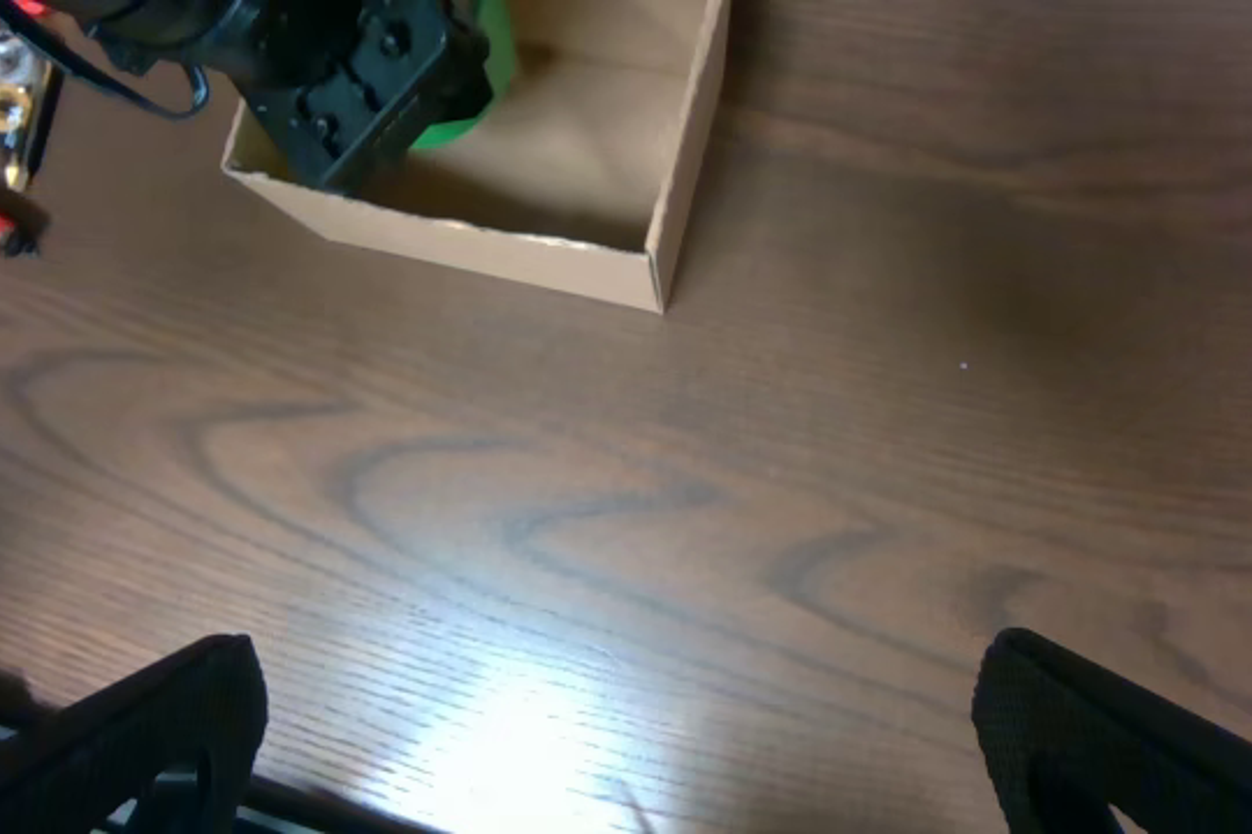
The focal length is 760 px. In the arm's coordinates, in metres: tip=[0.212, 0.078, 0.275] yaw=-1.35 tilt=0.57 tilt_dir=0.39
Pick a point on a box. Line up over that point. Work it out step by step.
Box: at (546, 205)
Going straight down, the gripper lands at: (676, 558)
Error right in the image: about -0.070 m
Error up in the image: about 0.188 m
Image right, in the arm's axes = (cos(yaw), sin(yaw)) = (cos(-1.35), sin(-1.35)) = (0.219, -0.976)
Image up, in the arm's axes = (-sin(yaw), cos(yaw)) = (0.976, 0.219)
Move = error right * image right + error up * image up = -0.070 * (0.219, -0.976) + 0.188 * (0.976, 0.219) = (0.168, 0.109) m
Target = tip + move = (0.212, 0.078) + (0.168, 0.109) = (0.380, 0.187) m
Length of the move = sqrt(0.168^2 + 0.109^2) = 0.200 m
Lined up already (within 0.02 m)? 0.200 >= 0.02, so no
